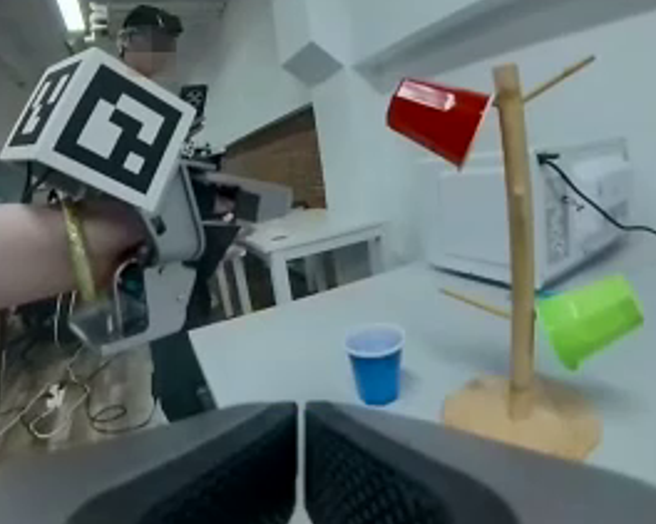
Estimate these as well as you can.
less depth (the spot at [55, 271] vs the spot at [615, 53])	the spot at [55, 271]
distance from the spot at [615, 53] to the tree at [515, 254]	973 millimeters
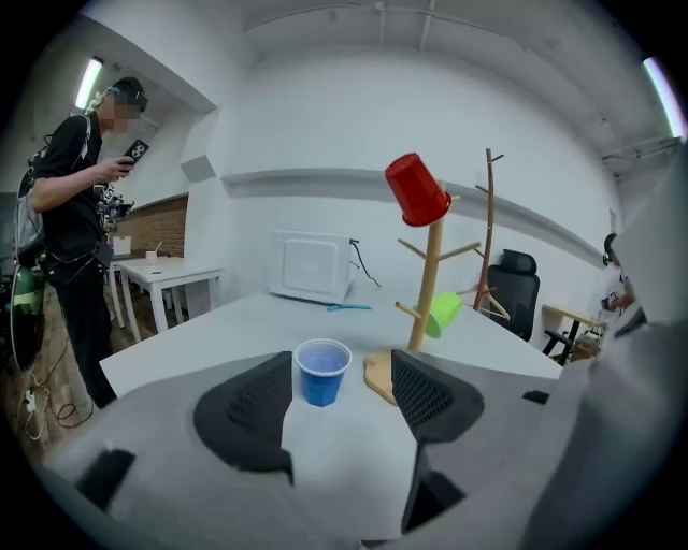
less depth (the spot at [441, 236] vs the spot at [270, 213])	the spot at [441, 236]
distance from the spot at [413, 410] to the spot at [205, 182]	1782 millimeters
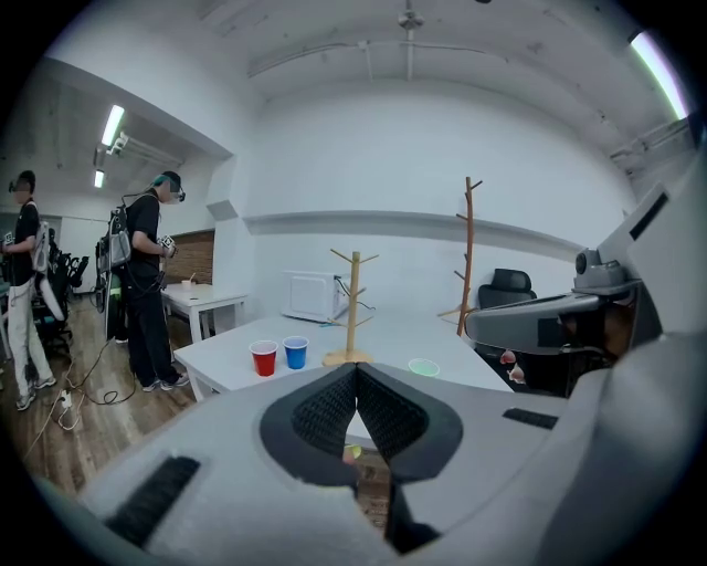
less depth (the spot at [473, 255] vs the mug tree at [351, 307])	the mug tree at [351, 307]
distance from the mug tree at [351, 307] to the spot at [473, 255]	1222 millimeters
